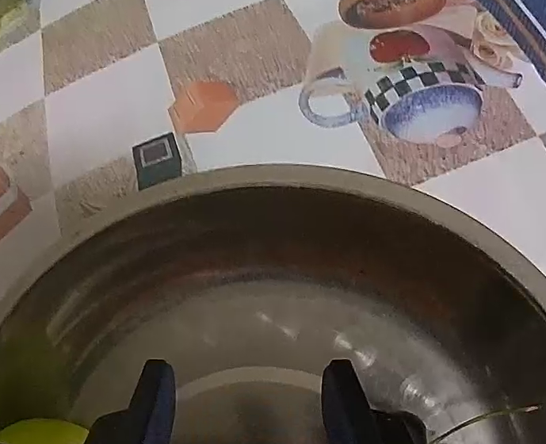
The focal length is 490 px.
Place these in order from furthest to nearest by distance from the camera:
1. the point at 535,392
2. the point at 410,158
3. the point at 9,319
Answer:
the point at 410,158 → the point at 9,319 → the point at 535,392

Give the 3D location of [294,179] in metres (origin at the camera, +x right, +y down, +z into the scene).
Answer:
(0.007, -0.013, 0.152)

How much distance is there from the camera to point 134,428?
8.7 cm

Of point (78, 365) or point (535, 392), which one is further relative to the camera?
point (78, 365)

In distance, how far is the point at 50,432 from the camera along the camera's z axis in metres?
0.142

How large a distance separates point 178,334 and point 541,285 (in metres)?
0.123

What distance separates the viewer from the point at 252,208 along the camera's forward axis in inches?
6.22

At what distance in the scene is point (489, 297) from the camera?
135 millimetres

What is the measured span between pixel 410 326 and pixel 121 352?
10.5cm

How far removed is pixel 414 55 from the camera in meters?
0.196

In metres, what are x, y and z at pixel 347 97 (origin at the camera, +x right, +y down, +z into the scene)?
(0.031, -0.051, 0.195)

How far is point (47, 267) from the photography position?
6.14 inches

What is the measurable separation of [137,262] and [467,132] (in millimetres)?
135

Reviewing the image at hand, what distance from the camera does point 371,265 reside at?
15.7 centimetres

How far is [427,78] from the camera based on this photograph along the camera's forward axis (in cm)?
19.1

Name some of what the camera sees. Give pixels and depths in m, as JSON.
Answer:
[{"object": "steel bowl", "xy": [517, 265], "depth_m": 0.127}, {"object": "green mango", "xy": [36, 442], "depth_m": 0.137}]

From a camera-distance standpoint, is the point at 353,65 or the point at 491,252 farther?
the point at 353,65

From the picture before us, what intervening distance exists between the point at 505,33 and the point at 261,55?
0.114 metres
